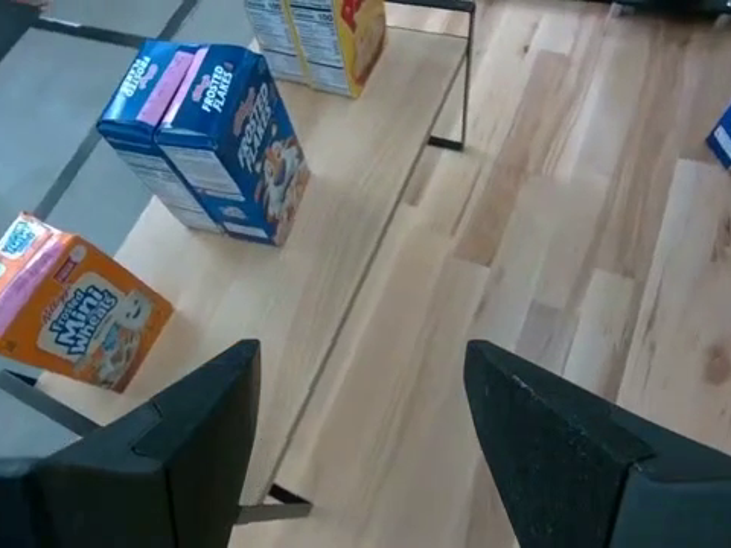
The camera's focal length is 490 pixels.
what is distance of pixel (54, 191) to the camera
1763 millimeters.

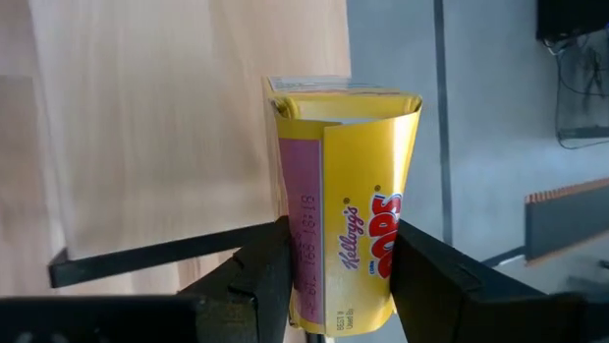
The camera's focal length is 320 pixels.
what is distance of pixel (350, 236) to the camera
84 millimeters.

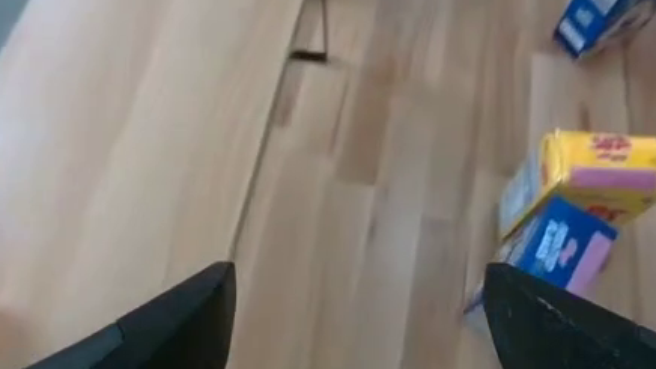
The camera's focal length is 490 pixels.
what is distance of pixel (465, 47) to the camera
506 millimeters.

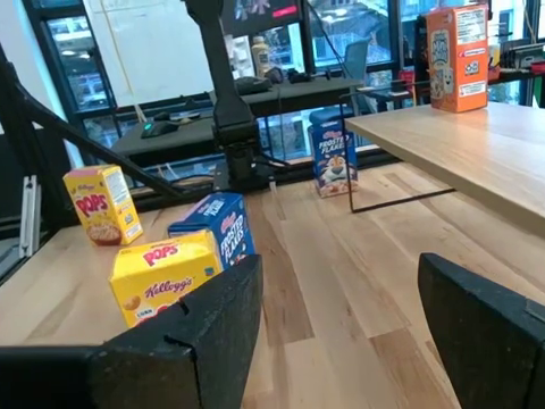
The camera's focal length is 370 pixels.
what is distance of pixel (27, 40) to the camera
2769 millimeters.

